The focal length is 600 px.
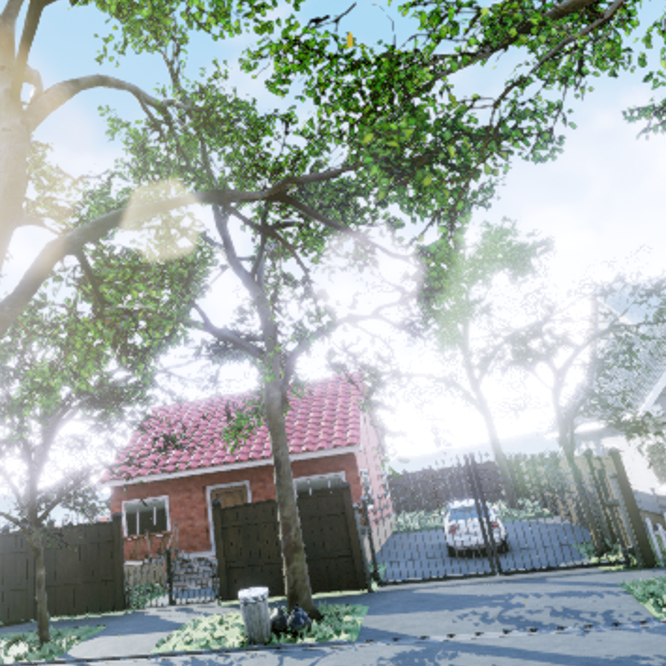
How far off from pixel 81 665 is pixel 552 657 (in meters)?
9.36

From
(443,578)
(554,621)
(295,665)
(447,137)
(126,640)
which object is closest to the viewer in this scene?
(447,137)

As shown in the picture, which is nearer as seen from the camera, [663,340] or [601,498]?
[601,498]

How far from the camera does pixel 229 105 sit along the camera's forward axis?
1446 cm

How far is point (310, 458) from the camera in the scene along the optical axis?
76.7ft

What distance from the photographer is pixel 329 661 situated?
11.8m

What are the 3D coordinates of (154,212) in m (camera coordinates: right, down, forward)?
(-2.59, -1.75, 8.17)

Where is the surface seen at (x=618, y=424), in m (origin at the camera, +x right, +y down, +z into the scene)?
(7.04, 2.11, 16.96)

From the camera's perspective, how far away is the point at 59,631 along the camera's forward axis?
54.1 ft

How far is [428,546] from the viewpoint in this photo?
76.7 feet

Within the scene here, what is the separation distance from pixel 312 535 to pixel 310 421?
7.63 meters

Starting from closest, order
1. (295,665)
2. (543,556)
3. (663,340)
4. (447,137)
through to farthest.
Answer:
(447,137), (295,665), (543,556), (663,340)

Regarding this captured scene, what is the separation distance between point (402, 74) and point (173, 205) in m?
4.14

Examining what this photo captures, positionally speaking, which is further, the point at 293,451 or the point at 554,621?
the point at 293,451

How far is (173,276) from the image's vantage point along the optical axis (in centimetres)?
1466

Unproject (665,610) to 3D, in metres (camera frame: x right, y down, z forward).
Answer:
(5.68, 4.71, 12.41)

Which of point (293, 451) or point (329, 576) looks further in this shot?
point (293, 451)

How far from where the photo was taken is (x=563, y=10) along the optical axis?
7.45 m

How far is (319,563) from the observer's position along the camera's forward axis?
17.2 m

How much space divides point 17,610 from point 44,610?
4.13 metres

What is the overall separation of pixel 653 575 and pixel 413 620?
5601 millimetres

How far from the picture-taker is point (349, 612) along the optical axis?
15.0m

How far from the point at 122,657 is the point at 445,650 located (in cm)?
682
